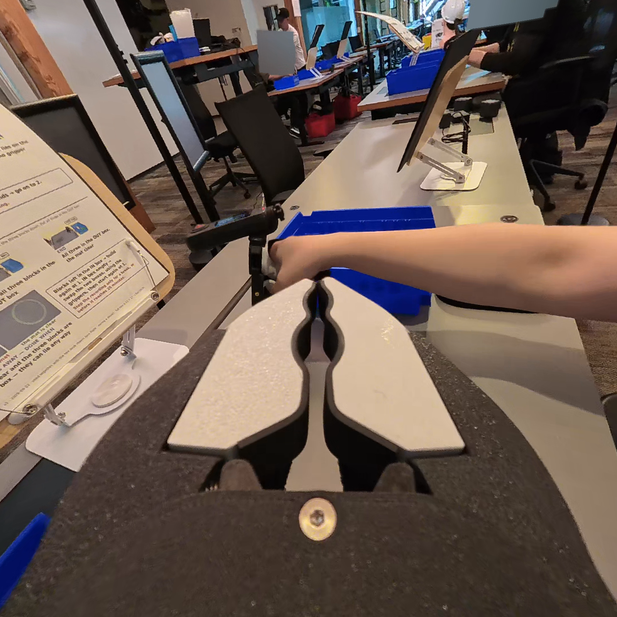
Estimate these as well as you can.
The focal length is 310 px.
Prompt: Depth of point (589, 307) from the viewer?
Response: approx. 317 mm

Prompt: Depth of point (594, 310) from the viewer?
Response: approx. 318 mm

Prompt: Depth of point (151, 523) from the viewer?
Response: approx. 51 mm

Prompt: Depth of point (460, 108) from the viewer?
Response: approx. 1452 mm

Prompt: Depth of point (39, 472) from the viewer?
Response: approx. 455 mm

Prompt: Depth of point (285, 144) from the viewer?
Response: approx. 1608 mm

